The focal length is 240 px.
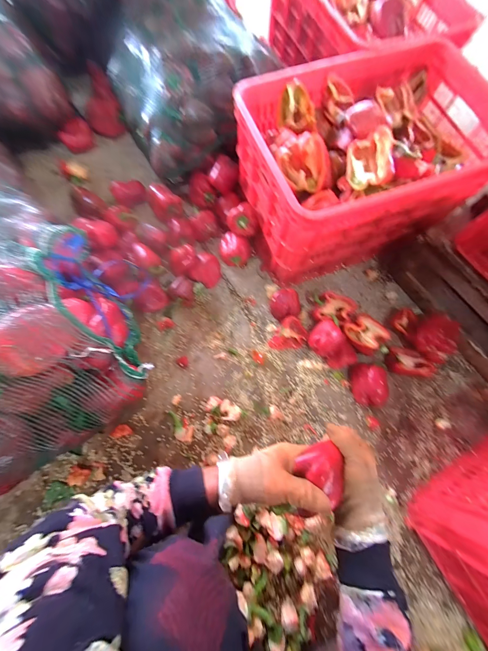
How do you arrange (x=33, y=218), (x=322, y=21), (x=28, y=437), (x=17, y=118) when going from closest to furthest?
(x=28, y=437), (x=33, y=218), (x=322, y=21), (x=17, y=118)

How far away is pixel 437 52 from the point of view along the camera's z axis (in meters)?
0.53

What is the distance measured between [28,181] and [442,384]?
133.4 cm

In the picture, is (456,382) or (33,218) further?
(456,382)

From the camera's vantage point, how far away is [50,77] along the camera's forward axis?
2.171 feet

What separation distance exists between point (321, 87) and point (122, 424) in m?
0.89

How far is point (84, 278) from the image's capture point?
0.44 metres

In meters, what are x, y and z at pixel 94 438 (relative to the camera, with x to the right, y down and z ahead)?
(-0.348, 0.264, 0.552)

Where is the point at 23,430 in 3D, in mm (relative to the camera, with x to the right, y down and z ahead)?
(-327, 156, 351)

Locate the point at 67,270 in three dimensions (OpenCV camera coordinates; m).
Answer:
(-0.316, -0.098, 0.424)

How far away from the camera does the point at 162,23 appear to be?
1.917 ft

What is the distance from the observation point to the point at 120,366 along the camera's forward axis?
404mm

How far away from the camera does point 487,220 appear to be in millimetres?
456

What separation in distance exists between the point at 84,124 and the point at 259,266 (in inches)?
28.13

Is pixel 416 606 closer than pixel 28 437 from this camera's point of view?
No

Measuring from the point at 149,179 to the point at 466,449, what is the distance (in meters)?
1.19

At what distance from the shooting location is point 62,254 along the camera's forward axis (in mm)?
433

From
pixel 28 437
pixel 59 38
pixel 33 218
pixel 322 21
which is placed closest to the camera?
pixel 28 437

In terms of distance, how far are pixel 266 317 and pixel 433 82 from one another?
684 mm

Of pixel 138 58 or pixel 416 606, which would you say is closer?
pixel 416 606

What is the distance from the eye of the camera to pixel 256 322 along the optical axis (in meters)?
0.65

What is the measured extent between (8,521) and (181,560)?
612 millimetres

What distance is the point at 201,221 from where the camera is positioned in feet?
2.19
